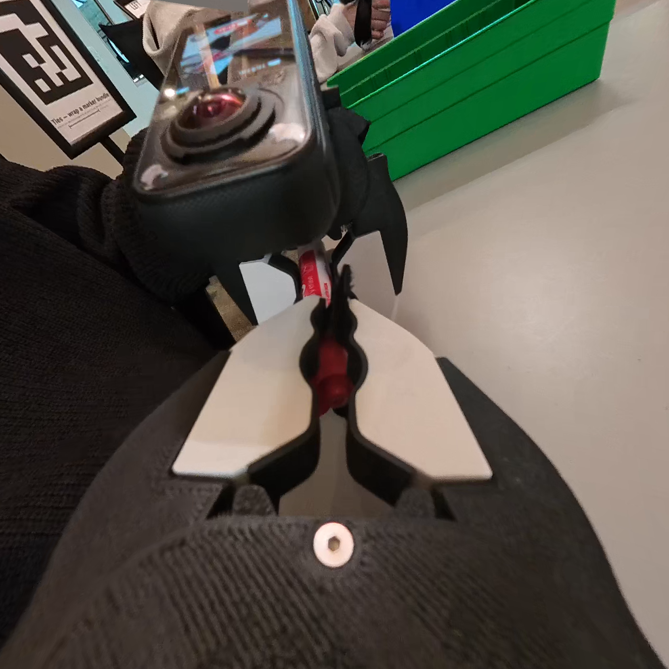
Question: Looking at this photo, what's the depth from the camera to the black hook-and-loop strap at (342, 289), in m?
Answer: I'd say 0.138 m.

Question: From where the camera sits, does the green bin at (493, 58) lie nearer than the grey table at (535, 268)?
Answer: Nope.

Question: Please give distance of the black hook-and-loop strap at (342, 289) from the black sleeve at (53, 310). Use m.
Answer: 0.257 m or so.

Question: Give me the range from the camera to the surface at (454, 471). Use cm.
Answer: It's roughly 6.7 cm from the lens.

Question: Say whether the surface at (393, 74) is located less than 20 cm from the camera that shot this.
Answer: Nope.

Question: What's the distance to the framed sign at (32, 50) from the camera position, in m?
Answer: The depth is 0.613 m.

